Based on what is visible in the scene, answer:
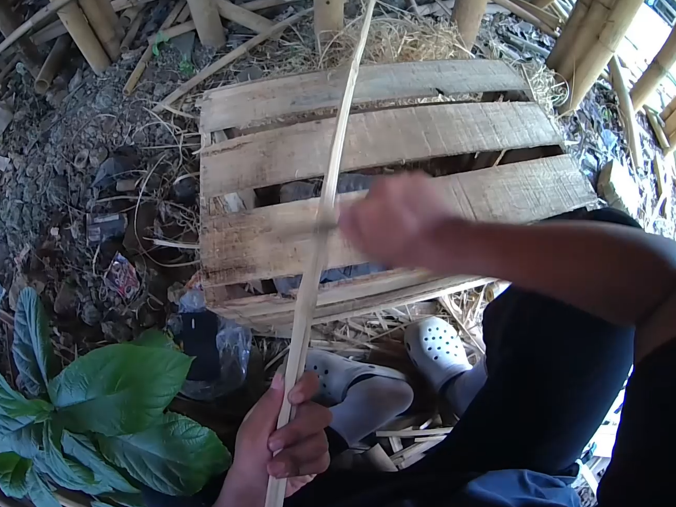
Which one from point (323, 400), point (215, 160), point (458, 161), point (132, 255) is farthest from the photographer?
point (458, 161)

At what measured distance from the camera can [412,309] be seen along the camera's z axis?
2.328ft

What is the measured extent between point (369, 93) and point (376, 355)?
519mm

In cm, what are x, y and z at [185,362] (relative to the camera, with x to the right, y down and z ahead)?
(-21.2, 16.1, 39.8)

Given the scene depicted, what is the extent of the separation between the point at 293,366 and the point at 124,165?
0.866m

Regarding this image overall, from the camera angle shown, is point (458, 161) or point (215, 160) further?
point (458, 161)

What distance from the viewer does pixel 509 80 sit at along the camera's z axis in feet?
1.536

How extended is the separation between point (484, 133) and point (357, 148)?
0.204 m

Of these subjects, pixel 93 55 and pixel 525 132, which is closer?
pixel 525 132

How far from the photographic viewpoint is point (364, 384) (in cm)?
57.3

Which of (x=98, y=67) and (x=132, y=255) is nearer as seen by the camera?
(x=132, y=255)

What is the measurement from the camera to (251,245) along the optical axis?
0.368 m

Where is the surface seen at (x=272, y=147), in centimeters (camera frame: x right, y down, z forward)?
(-9.0, -14.6, 41.7)

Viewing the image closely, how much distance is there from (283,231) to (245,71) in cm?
84.5

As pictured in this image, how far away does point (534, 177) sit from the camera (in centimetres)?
40.5

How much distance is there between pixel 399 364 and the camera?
25.73 inches

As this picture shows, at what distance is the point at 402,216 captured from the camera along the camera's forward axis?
27.2 centimetres

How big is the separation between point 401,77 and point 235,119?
280mm

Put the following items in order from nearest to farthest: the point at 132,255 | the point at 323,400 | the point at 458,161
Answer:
the point at 323,400
the point at 132,255
the point at 458,161

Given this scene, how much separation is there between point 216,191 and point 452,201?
307 mm

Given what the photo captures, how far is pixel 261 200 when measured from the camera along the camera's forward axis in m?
0.757

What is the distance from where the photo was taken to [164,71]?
899 mm

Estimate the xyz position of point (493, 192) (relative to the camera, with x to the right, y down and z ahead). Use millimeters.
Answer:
(214, -77, 394)
